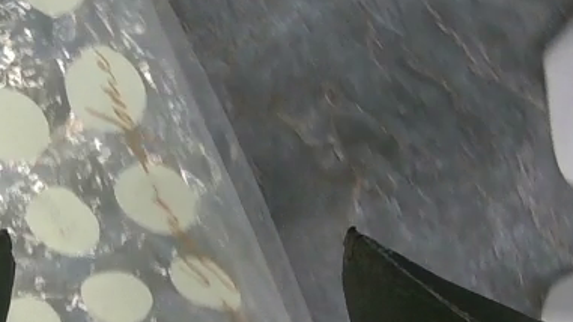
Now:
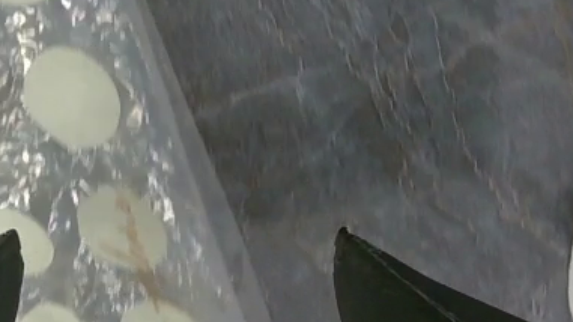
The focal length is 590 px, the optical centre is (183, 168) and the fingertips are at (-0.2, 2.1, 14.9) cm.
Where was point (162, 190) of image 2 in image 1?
[137, 46]
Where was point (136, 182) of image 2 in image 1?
[113, 40]
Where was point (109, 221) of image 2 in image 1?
[93, 85]
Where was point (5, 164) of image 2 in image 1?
out of view
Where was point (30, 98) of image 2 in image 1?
out of view
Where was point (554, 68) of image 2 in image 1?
out of view
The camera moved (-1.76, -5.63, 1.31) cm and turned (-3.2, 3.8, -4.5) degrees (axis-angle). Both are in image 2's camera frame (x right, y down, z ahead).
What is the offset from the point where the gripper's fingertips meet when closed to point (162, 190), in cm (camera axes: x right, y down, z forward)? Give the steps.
Same point in image 1: (137, 46)
Lens distortion: small
Without the rotation = (137, 46) rotated by (3.2, -3.8, 4.5) degrees = (108, 5)
Parallax in y = 5 − 190 = -185 px
Pixels from centre = 5 − 168 = -163 px
Depth = (focal length × move down − pixels from centre × move ahead) ÷ parallax = (590 × (-5.63) − (-163) × 1.31) ÷ (-185) = (-3321.7 − (-213.53)) ÷ (-185) = -3108.17 ÷ (-185) = 16.8 cm
Right of the camera = (x − centre x) × depth ÷ focal length = (162 − 183) × 16.8 ÷ 590 = -0.6 cm
Down from the camera = (y − centre y) × depth ÷ focal length = (190 − 168) × 16.8 ÷ 590 = 0.6 cm
Offset = (right, down, depth) − fingertips = (-0.6, 0.6, 16.8) − (-0.2, 2.1, 14.9) = (-0.4, -1.5, 1.9) cm
Would closing now pinch that exact spot? no
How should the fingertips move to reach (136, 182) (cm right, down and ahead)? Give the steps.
Same point in image 1: (113, 40)
Lens distortion: small
Without the rotation = (113, 40) rotated by (3.2, -3.8, 4.5) degrees = (84, -3)
Parallax in y = -3 − 182 = -185 px
Pixels from centre = -3 − 168 = -171 px
Depth = (focal length × move down − pixels from centre × move ahead) ÷ parallax = (590 × (-5.63) − (-171) × 1.31) ÷ (-185) = (-3321.7 − (-224.01)) ÷ (-185) = -3097.69 ÷ (-185) = 16.7 cm
Right of the camera = (x − centre x) × depth ÷ focal length = (136 − 183) × 16.7 ÷ 590 = -1.3 cm
Down from the camera = (y − centre y) × depth ÷ focal length = (182 − 168) × 16.7 ÷ 590 = 0.4 cm
Offset = (right, down, depth) − fingertips = (-1.3, 0.4, 16.7) − (-0.2, 2.1, 14.9) = (-1.1, -1.7, 1.8) cm
Would closing now pinch that exact spot? no
